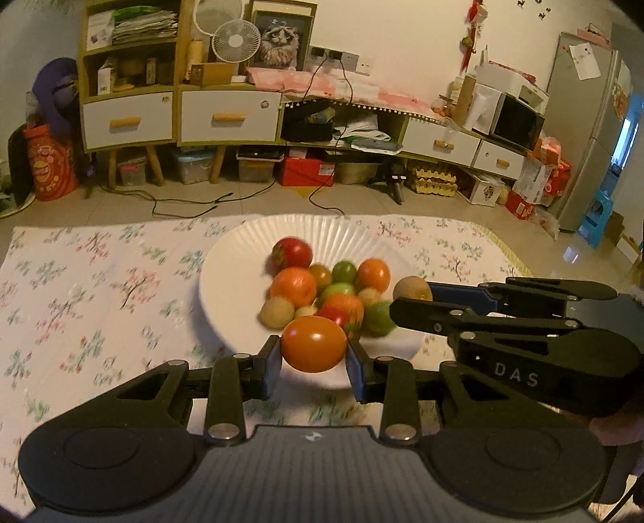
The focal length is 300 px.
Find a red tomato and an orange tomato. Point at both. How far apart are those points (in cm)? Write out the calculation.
Red tomato: at (289, 251), depth ≈ 28.1 cm
Orange tomato: at (294, 284), depth ≈ 25.7 cm
Difference in the image plane ≈ 3.0 cm
Depth difference = 28.1 - 25.7 = 2.4 cm
Distance = √(difference in the image plane² + depth difference²) = √(3.0² + 2.4²) = 3.8 cm
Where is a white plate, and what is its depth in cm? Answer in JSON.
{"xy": [236, 280], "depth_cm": 26.8}
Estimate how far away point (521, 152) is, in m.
1.345
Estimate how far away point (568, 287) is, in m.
0.140
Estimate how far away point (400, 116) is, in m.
1.115
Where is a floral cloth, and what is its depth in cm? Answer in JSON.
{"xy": [97, 305], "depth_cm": 24.1}
